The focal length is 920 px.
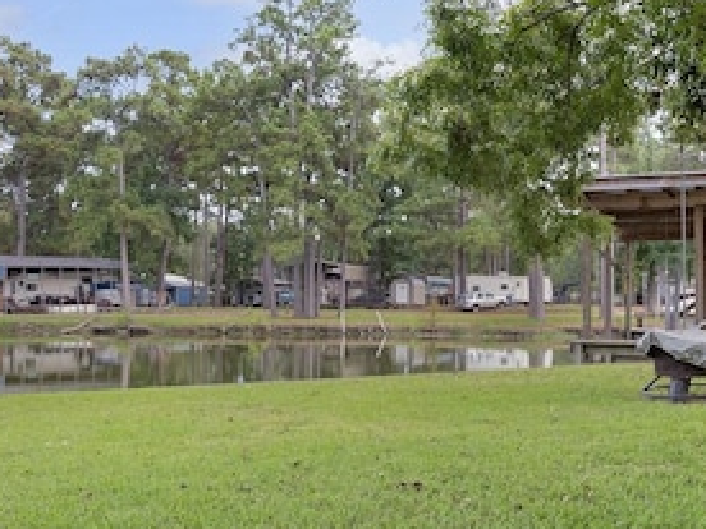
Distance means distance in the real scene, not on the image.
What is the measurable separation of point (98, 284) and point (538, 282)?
2480 centimetres

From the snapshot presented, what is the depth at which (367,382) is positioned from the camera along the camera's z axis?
13451 mm

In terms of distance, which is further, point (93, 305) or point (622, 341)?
point (93, 305)

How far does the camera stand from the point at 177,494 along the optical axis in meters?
5.13

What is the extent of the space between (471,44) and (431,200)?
32.6m

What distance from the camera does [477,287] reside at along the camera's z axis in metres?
48.0

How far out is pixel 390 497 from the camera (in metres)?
4.75

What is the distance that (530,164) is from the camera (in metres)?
10.2

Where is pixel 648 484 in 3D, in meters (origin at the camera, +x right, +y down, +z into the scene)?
(1.53, 1.13, 4.73)

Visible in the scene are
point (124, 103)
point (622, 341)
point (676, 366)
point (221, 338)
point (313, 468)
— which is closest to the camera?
point (313, 468)

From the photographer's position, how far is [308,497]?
4867 mm

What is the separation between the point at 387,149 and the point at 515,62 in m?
2.93

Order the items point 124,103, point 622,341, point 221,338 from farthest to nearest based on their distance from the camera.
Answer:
point 124,103
point 221,338
point 622,341

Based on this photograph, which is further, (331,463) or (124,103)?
(124,103)

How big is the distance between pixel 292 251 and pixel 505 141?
2787 cm

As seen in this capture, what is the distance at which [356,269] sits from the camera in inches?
2172

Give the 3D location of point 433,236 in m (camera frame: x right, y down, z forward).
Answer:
(3.77, -1.33, 42.58)

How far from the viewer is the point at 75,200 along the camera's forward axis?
48.2 metres

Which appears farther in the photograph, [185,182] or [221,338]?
[185,182]

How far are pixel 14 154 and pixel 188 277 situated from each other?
1933 centimetres

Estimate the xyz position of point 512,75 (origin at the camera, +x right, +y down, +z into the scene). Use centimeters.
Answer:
(164, -195, 931)

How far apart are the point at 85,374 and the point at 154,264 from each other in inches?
1241

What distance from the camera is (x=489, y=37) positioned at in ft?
29.8
